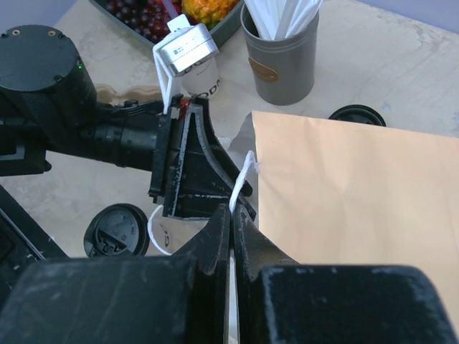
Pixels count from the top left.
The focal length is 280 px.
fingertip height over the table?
To bring its tips level with the table, the hand must descend 30.1 cm.
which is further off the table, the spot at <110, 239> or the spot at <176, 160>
Of the spot at <110, 239> and the spot at <176, 160>, the spot at <176, 160> is higher.
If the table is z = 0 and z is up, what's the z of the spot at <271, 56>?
Relative to the table, the height of the spot at <271, 56> is 12.5 cm.
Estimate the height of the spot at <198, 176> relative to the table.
The spot at <198, 176> is 21.8 cm above the table.
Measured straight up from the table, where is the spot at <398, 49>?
Relative to the table, the height of the spot at <398, 49> is 0.0 cm.
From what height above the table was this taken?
The lens's height over the table is 44.5 cm.
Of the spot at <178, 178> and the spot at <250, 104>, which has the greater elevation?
Of the spot at <178, 178> and the spot at <250, 104>, the spot at <178, 178> is higher.
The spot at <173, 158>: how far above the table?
Measured up from the table, the spot at <173, 158> is at 23.3 cm.
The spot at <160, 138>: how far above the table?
The spot at <160, 138> is 24.6 cm above the table.
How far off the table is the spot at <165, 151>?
Measured up from the table, the spot at <165, 151> is at 24.0 cm.
